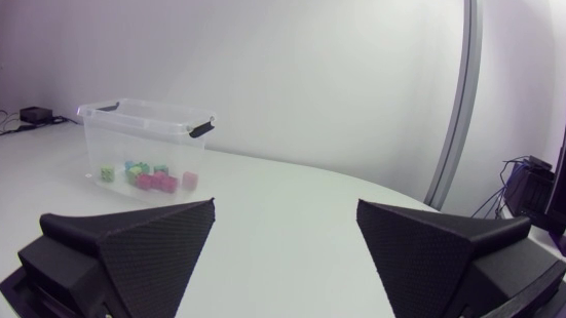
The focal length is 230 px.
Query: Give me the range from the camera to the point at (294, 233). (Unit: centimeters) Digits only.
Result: 42.6
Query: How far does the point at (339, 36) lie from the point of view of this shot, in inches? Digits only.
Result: 27.4
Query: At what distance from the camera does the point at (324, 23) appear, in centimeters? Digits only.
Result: 68.0
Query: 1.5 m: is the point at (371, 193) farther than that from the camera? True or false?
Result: False
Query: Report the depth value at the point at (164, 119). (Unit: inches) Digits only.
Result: 19.5
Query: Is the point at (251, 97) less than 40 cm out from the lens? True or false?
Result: False
